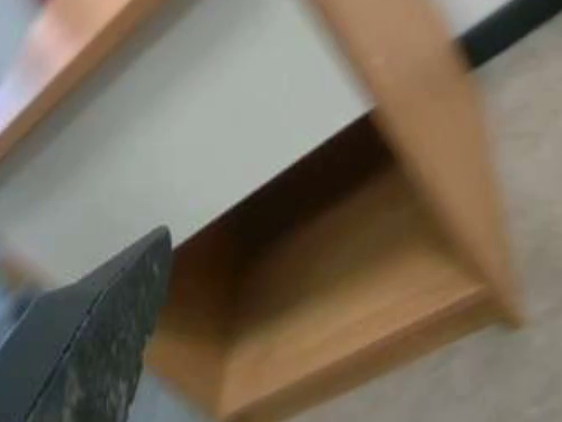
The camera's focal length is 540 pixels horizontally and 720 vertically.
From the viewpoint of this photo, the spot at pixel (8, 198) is 53.2 centimetres away.
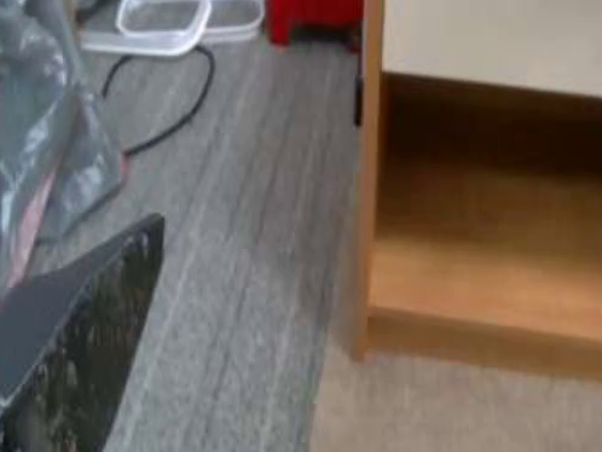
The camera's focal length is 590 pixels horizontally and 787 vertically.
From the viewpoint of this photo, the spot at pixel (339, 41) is 101.7 centimetres away.
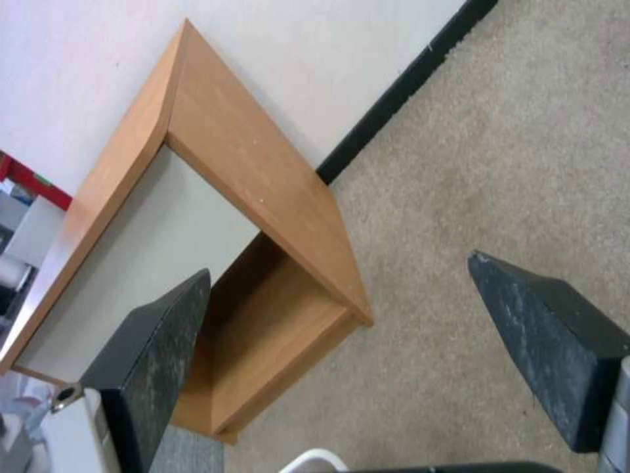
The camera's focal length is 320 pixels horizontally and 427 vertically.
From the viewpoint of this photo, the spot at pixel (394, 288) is 61.6 centimetres away.
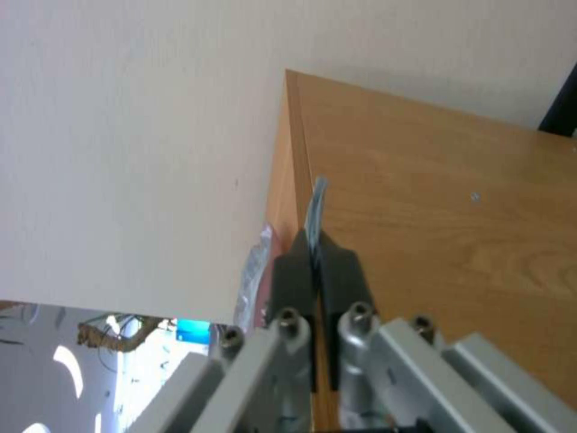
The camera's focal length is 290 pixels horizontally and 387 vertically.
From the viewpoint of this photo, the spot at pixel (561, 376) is 15.2 centimetres away.
